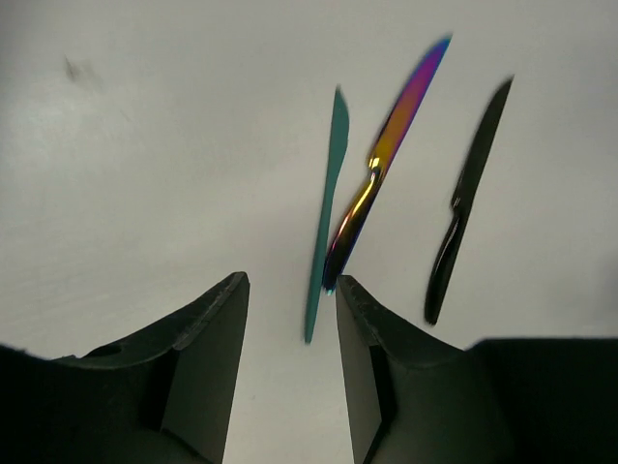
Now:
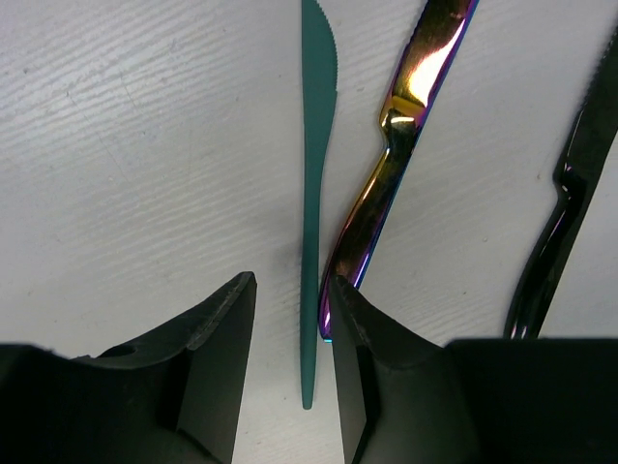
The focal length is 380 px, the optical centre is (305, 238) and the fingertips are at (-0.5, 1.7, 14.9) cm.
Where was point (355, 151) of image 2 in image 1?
[352, 177]
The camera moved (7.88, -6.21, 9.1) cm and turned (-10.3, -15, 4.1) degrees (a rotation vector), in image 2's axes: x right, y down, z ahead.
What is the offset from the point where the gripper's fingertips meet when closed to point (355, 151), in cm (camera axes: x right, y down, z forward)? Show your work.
In image 1: (352, 177)
Lens distortion: small
With the camera's turn undone = (352, 177) rotated by (10.3, 15, -4.1) degrees = (456, 89)
Parallax in x = 456 − 355 = 101 px
Pixels from centre = 456 − 305 = 151 px
Depth = (focal length × move right − pixels from centre × move ahead) ÷ parallax = (380 × 7.88 − 151 × 9.1) ÷ 101 = (2994.4 − 1374.1) ÷ 101 = 1620.3 ÷ 101 = 16.0 cm
Right of the camera = (x − centre x) × depth ÷ focal length = (355 − 305) × 16.0 ÷ 380 = 2.1 cm
Down from the camera = (y − centre y) × depth ÷ focal length = (151 − 238) × 16.0 ÷ 380 = -3.7 cm
From the fingertips = (right, down, depth) − fingertips = (2.1, -3.7, 16.0) − (-0.5, 1.7, 14.9) = (2.6, -5.4, 1.1) cm
Between the fingers? no
